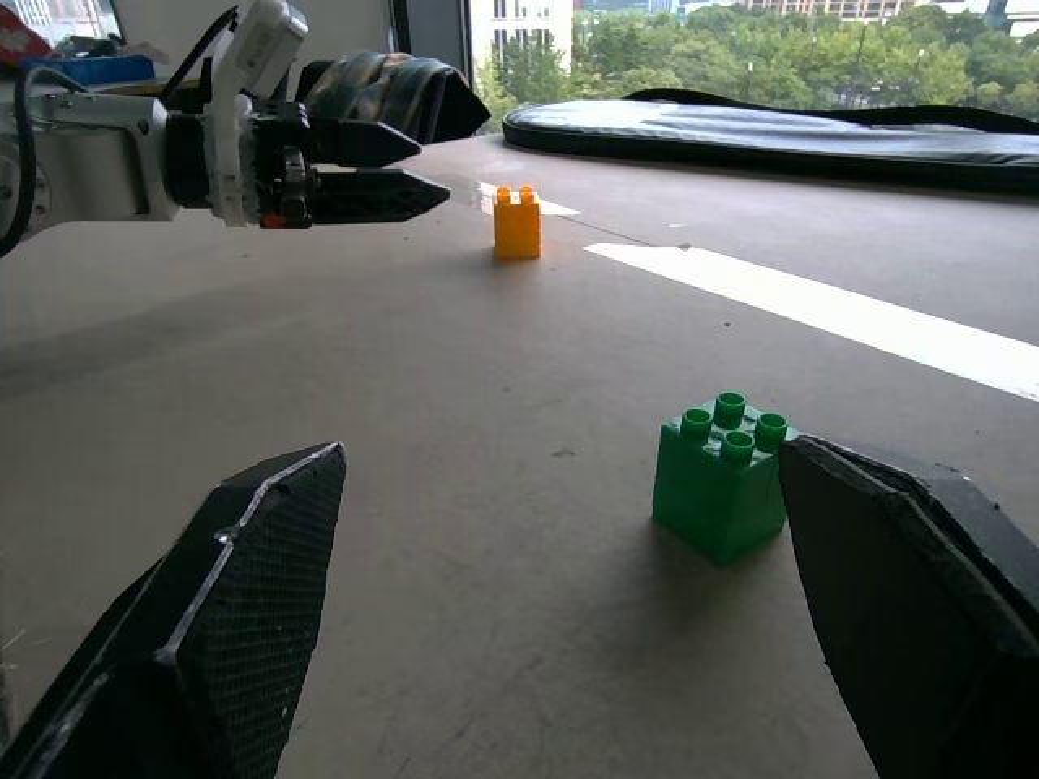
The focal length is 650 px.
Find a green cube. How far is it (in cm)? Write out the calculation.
Position in the image: (716, 494)
Endpoints: (710, 559), (735, 392)
Span in pixels = sqrt((735 - 710)^2 + (559 - 392)^2) = 169 px
True span ≈ 5.1 cm
Distance from the camera = focal length * true span / span in pixels = 650 * 5.1 / 169 = 19.6 cm
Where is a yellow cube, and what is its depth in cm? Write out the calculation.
Position in the image: (517, 218)
Endpoints: (517, 200), (517, 258)
Span in pixels = 258 - 200 = 58 px
True span ≈ 3.8 cm
Distance from the camera = focal length * true span / span in pixels = 650 * 3.8 / 58 = 42.6 cm
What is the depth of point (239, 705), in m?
0.065
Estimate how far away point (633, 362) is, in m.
0.299
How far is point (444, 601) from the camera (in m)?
0.186
